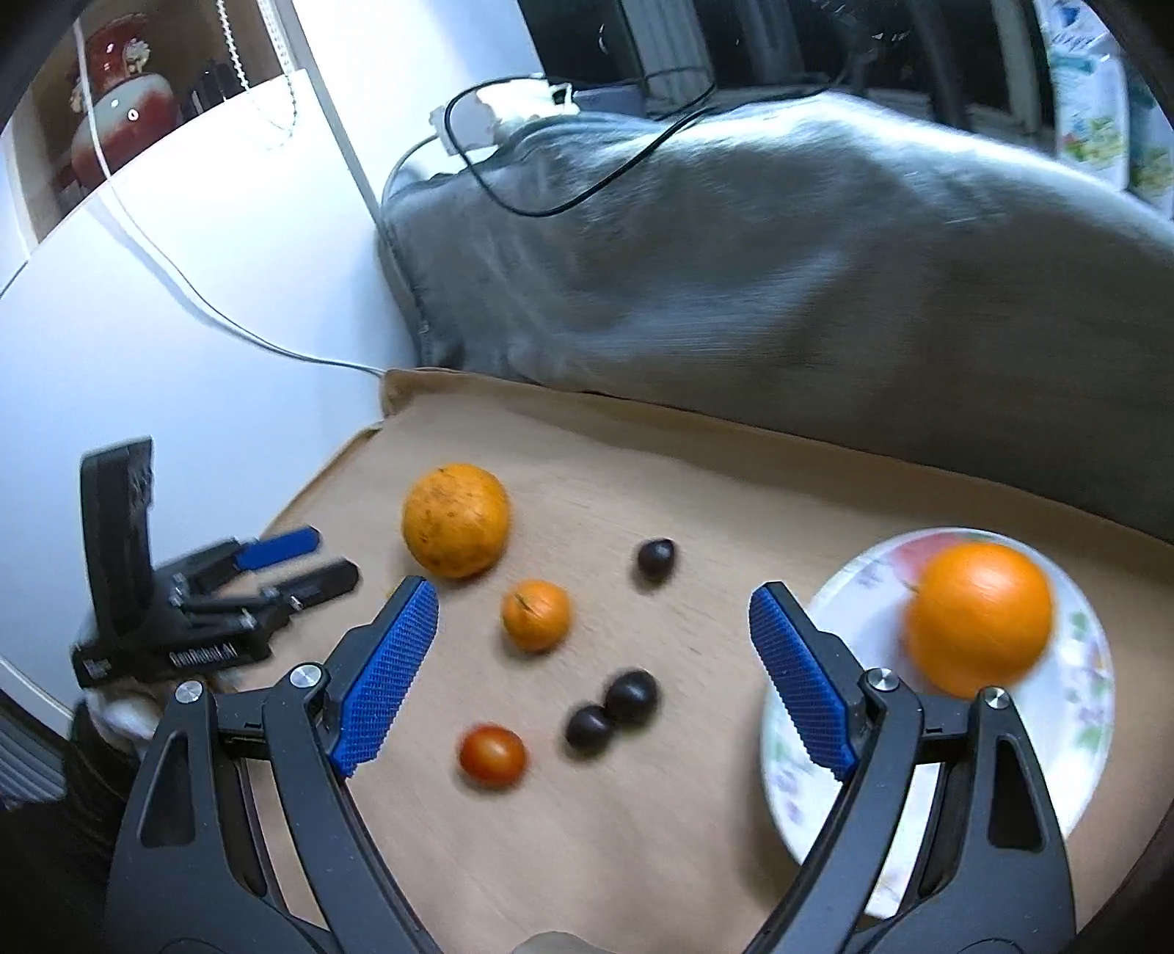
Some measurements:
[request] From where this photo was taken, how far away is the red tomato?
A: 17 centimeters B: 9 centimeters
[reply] A: 17 centimeters
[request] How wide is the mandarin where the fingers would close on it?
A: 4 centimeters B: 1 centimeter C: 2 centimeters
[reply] A: 4 centimeters
